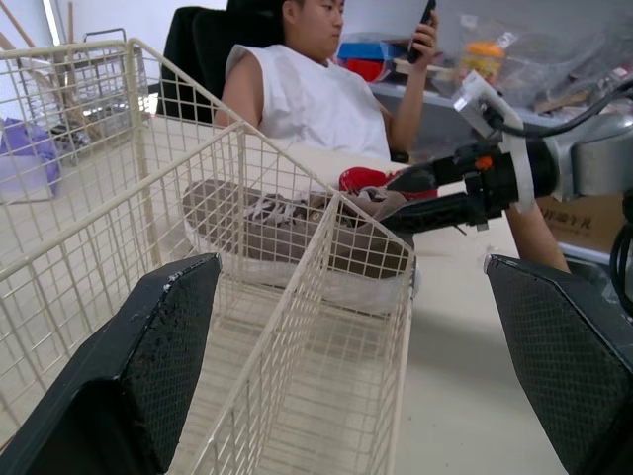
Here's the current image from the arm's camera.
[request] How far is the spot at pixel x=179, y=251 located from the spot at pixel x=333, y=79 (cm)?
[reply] About 79.5 centimetres apart.
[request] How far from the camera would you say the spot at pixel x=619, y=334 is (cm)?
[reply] 6.1 centimetres, roughly.
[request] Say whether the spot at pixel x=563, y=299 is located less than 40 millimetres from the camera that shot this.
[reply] no
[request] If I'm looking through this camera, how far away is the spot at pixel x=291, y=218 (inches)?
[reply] Maybe 14.8 inches.
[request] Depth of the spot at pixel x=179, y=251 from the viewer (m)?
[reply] 0.435 metres.
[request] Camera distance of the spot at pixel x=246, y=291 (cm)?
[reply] The camera is 38.5 centimetres from the spot at pixel x=246, y=291.
